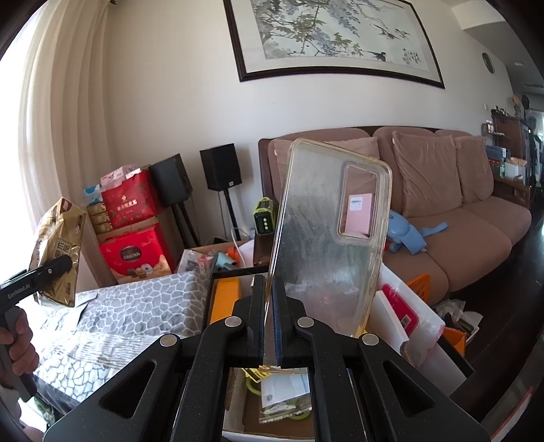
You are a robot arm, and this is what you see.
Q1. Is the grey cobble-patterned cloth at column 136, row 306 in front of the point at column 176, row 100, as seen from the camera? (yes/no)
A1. yes

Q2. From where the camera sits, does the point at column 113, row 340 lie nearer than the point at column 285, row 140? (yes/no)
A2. yes

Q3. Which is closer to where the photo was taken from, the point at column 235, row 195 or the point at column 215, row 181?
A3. point at column 215, row 181

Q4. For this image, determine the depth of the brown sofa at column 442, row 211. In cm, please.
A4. 89.0

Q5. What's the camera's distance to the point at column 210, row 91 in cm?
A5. 101.3

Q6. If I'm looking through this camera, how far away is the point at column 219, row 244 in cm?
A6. 95.1

